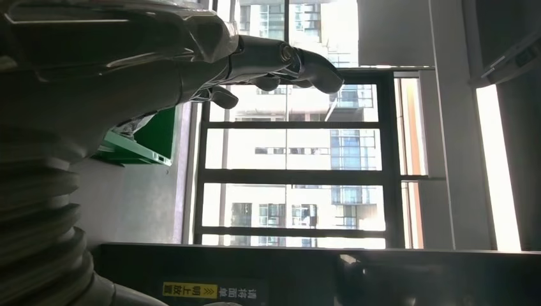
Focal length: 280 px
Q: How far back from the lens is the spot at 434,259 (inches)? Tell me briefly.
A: About 16.9in.
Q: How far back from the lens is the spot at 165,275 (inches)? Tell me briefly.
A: About 18.2in.
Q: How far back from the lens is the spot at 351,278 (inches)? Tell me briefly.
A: About 17.1in.
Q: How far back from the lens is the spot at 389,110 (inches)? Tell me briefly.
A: About 94.1in.
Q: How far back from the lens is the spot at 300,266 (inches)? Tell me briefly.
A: About 17.7in.
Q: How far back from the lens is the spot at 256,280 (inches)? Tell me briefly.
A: About 17.7in.
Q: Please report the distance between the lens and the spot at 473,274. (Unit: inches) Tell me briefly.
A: Close to 16.6in.
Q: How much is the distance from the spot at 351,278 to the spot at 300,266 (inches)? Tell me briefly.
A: Somewhere around 3.2in.
